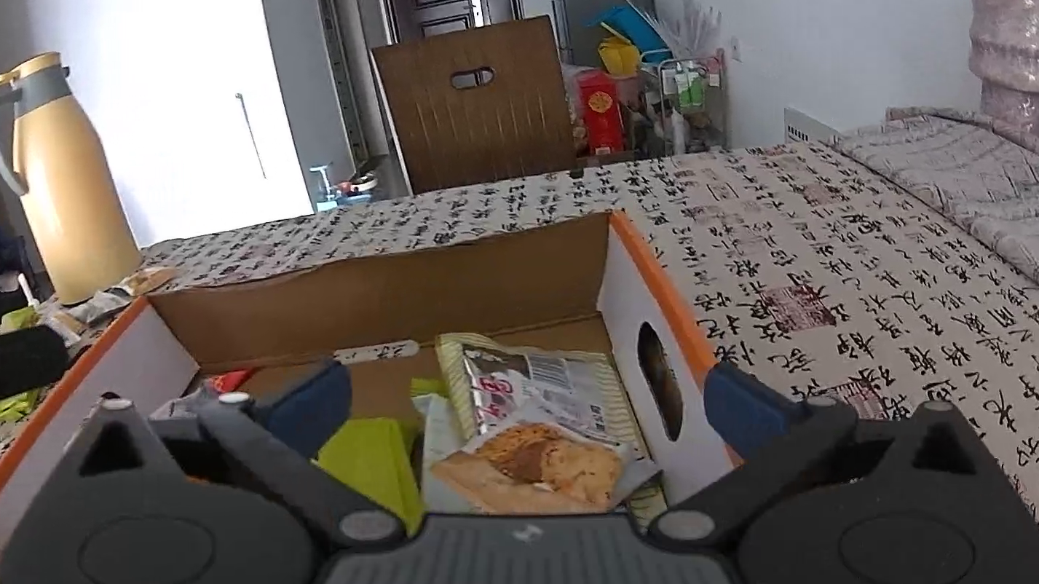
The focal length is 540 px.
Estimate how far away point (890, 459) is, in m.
0.06
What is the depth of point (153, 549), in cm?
4.3
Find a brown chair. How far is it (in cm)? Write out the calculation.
Location: (474, 107)
Edges: (393, 123), (564, 90)
Span in the image = √((564 - 393)² + (123 - 90)²) = 174 px
Physical span ≈ 37.3 cm
Distance = focal length · physical span / span in the image = 540 · 37.3 / 174 = 115.8 cm
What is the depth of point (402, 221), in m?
0.56
